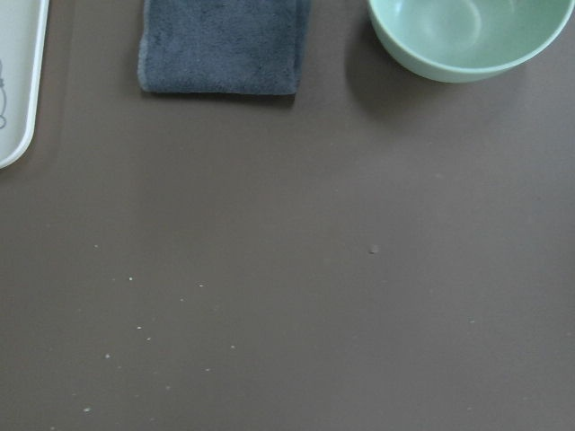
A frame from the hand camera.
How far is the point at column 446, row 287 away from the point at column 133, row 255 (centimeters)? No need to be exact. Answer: approx. 23cm
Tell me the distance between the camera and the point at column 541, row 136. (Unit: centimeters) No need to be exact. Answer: approx. 31cm
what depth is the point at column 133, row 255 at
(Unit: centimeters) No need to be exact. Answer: approx. 32cm
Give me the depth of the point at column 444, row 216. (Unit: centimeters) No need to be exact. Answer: approx. 31cm
